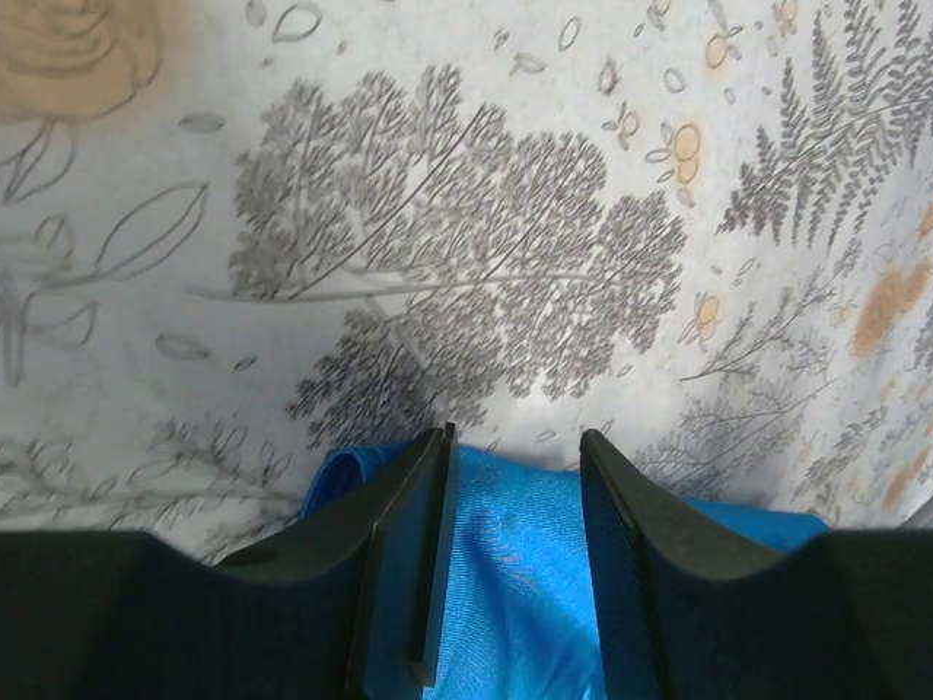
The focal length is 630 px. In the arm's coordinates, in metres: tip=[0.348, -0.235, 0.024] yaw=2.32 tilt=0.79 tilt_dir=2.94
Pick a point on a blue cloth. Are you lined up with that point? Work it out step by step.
Blue cloth: at (521, 584)
Where the gripper would land if lowered vertically: (479, 413)
Offset right in the picture ≈ -0.004 m
Offset up in the picture ≈ -0.039 m
Picture right, in the arm's axes = (cos(yaw), sin(yaw)) = (cos(2.32), sin(2.32)) = (-0.681, 0.732)
Picture up, in the arm's axes = (-sin(yaw), cos(yaw)) = (-0.732, -0.681)
Move = offset right × picture right + offset up × picture up = -0.004 × (-0.681, 0.732) + (-0.039) × (-0.732, -0.681) = (0.031, 0.024) m
New position = tip + move = (0.348, -0.235) + (0.031, 0.024) = (0.379, -0.211) m
Length of the move = √(0.031² + 0.024²) = 0.039 m
Lined up (within 0.02 m)? 0.039 ≥ 0.02, so no
